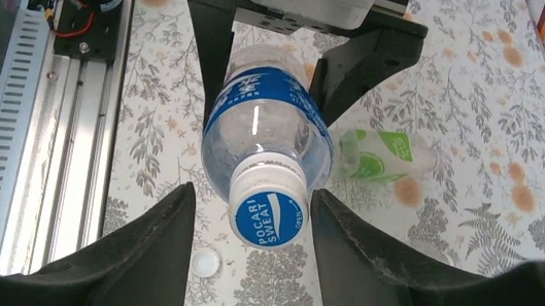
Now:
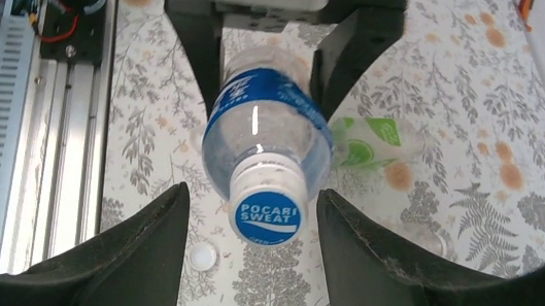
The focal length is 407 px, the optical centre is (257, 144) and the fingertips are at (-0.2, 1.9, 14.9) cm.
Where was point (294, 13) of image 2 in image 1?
[315, 23]
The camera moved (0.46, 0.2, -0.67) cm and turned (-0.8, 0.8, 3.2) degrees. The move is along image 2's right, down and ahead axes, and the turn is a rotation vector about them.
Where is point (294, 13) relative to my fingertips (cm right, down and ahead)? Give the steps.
In image 1: (315, 23)
Lens distortion: small
Without the rotation = (315, 23) rotated by (0.8, -0.8, -3.2) degrees = (302, 14)
Parallax in x = 302 - 294 = 8 px, too small to triangulate
Depth: about 21.0 cm
Right of the camera = (x - centre x) * depth / focal length = (294 - 257) * 21.0 / 407 = 1.9 cm
Down from the camera = (y - centre y) * depth / focal length = (13 - 144) * 21.0 / 407 = -6.8 cm
From the fingertips = (right, down, depth) - fingertips = (1.9, -6.8, 21.0) - (-0.2, 1.9, 14.9) = (2.1, -8.7, 6.1) cm
Between the fingers? no
